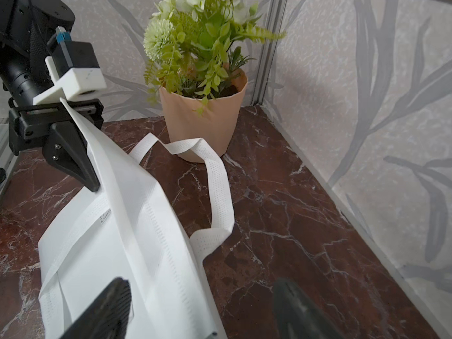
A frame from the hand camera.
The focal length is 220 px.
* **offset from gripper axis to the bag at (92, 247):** 12.4 cm to the left, 10.8 cm down
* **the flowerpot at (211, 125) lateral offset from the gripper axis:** 1.8 cm to the right
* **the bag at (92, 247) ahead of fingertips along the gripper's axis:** 12.0 cm
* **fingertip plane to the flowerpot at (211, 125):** 38.5 cm
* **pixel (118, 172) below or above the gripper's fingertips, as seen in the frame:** above
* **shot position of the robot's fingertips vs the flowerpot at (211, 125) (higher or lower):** lower
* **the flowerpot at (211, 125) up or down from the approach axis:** down
